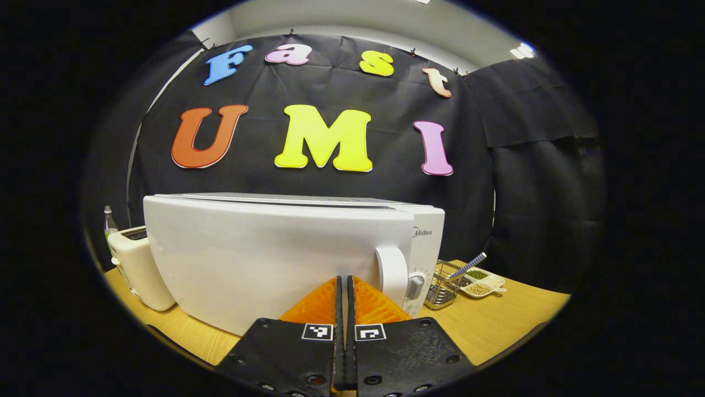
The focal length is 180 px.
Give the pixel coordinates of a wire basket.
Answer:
(444, 286)

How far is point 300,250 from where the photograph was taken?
0.421 feet

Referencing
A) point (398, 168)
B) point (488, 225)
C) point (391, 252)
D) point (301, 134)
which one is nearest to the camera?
point (391, 252)

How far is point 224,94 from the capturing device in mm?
432

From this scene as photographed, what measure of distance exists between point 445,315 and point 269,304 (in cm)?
31.9

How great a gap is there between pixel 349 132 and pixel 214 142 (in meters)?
0.484

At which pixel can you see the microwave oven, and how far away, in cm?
(286,254), 12.6 cm

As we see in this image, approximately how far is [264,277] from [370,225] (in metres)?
0.103

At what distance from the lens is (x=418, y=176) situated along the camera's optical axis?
0.622 meters

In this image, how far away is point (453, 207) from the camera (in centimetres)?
65.2

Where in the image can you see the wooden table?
[495, 325]

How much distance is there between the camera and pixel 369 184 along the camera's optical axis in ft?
1.922

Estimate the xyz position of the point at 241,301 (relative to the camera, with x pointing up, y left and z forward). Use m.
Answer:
(-0.109, 0.105, 0.119)

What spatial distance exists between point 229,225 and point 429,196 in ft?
2.142

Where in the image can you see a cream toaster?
(138, 267)

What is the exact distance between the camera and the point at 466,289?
11.78 inches

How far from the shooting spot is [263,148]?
0.501 m

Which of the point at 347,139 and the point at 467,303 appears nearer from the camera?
the point at 467,303

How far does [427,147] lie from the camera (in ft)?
2.082

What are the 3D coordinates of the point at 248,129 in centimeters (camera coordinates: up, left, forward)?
(27.7, 34.9, 48.2)

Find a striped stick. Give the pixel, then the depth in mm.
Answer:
(468,266), 249 mm

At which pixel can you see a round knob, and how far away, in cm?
(415, 286), 16.7 cm

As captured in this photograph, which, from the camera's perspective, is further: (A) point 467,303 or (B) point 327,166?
(B) point 327,166
